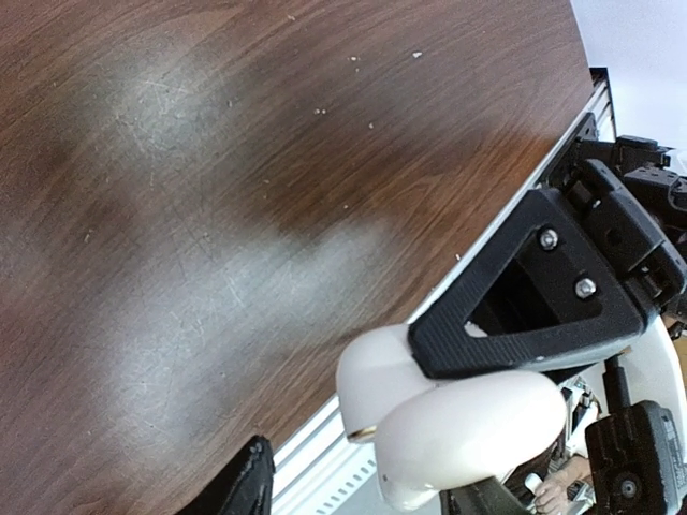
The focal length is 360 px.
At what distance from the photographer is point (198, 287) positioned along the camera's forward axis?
0.669 feet

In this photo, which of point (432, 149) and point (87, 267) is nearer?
point (87, 267)

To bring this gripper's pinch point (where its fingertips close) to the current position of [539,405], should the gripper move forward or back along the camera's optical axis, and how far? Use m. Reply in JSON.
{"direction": "back", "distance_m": 0.020}

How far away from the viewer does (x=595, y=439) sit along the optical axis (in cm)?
11.0

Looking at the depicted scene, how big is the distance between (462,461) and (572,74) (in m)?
0.533

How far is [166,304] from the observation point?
0.195m

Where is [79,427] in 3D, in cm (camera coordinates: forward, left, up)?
(17.5, 17.9, -10.4)

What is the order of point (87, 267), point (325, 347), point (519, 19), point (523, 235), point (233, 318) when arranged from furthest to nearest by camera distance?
point (519, 19) → point (325, 347) → point (233, 318) → point (87, 267) → point (523, 235)

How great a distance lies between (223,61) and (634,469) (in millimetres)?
276

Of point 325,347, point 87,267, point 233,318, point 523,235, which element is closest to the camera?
point 523,235

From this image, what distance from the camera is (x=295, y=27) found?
19.2 centimetres

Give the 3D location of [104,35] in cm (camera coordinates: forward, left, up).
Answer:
(13.4, 13.2, 12.4)

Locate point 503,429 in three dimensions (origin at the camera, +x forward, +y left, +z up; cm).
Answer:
(6.9, -3.3, -3.5)

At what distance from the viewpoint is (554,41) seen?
35.1 centimetres

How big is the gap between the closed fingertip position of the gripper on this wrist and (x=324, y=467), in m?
0.249

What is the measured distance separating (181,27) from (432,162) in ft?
0.687

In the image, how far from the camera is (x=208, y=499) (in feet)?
0.198

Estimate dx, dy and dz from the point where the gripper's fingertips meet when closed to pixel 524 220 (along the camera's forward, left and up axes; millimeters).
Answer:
(20, -57, 69)

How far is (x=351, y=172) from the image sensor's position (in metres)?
0.243

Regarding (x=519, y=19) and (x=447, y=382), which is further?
(x=519, y=19)

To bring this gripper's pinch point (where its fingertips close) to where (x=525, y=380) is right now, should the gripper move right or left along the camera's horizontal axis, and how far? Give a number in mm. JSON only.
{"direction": "right", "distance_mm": 40}

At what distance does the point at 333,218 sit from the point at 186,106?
121 millimetres

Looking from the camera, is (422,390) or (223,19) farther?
(223,19)

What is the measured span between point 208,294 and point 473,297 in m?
0.165

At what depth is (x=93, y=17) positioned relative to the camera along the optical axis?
0.126 m

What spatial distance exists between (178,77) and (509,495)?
226mm

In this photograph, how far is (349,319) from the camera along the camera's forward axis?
27.5cm
